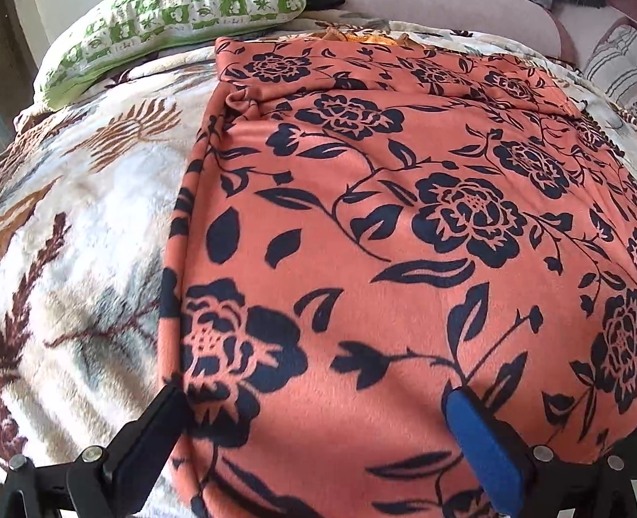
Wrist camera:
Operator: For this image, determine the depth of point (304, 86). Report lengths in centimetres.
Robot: About 23.3 centimetres.
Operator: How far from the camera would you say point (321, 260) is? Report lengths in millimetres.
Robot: About 135 millimetres.
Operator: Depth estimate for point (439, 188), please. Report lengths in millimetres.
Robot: About 164 millimetres.
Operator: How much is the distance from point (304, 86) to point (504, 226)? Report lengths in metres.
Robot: About 0.192 metres.
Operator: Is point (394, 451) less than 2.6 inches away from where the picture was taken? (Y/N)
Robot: N.
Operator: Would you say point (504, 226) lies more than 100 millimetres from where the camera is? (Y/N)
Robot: Y.
